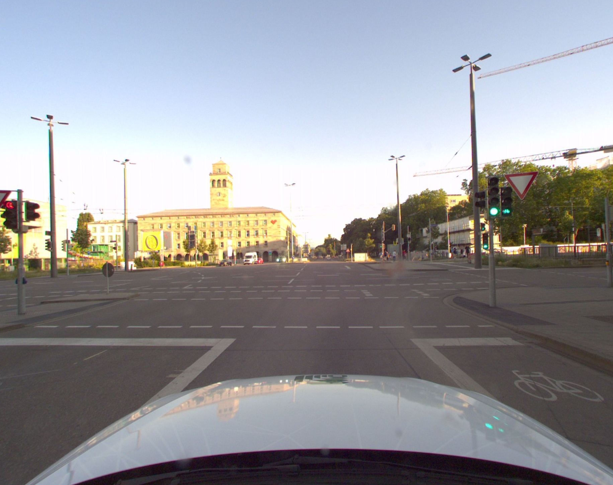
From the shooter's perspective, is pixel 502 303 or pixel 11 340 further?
pixel 502 303

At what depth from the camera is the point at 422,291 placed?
42.8 ft

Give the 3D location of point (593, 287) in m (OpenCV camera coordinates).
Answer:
(11.41, 1.76, 12.49)

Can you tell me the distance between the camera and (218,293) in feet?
46.3

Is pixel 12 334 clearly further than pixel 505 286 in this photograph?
No

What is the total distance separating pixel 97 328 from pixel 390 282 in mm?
12940

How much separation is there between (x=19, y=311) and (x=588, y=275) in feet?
82.8

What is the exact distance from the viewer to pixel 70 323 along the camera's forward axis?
793 cm

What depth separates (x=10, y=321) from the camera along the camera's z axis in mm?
8689

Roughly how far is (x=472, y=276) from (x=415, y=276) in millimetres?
3095

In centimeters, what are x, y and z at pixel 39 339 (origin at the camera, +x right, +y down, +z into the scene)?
(-512, 186, 636)

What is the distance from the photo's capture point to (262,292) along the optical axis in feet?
45.3

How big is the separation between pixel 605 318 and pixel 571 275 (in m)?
12.8

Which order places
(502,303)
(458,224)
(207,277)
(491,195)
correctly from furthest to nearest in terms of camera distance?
1. (458,224)
2. (207,277)
3. (502,303)
4. (491,195)

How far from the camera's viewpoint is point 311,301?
36.1 feet

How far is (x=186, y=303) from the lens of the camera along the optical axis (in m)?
11.2

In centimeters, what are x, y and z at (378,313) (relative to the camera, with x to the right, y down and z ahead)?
(196, 189, 864)

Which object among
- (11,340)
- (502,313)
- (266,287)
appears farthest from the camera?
(266,287)

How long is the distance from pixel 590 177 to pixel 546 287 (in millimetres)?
68003

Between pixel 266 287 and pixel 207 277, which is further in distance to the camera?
pixel 207 277

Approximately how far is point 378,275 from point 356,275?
144cm

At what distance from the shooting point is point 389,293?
12.7m

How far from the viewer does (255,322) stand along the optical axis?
7.69 meters
